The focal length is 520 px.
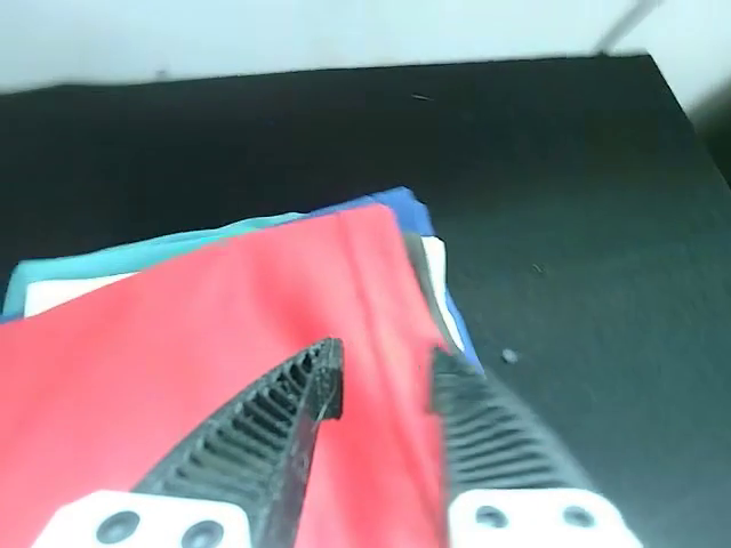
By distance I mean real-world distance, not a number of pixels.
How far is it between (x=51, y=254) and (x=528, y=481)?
246 mm

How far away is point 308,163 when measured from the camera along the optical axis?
290 mm

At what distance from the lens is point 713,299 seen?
298 millimetres

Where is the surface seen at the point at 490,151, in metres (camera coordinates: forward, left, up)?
(0.312, -0.079, 0.069)

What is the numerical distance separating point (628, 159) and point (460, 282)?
146 mm

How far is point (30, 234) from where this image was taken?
0.252m

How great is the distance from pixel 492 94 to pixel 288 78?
0.128m

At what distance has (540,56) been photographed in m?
0.351

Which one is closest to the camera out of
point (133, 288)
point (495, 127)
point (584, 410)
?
point (133, 288)

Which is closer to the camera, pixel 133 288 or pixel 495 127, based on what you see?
pixel 133 288

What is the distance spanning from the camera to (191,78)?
0.302 m

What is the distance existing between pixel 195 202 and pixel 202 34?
0.093m

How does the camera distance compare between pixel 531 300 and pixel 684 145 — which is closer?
pixel 531 300

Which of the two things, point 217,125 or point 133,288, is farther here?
point 217,125

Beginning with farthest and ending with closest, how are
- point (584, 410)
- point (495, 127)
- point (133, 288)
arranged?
point (495, 127)
point (584, 410)
point (133, 288)

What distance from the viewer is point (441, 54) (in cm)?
33.2

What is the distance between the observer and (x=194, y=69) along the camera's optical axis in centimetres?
29.9

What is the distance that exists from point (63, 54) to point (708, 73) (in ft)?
1.514

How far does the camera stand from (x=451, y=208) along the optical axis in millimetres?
293

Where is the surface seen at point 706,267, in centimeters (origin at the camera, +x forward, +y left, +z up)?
(30.5, -20.3, -0.1)

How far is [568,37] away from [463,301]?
7.93 inches

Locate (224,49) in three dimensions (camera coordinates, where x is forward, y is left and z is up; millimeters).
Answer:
(294, 76, 122)

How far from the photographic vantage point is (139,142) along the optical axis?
280mm
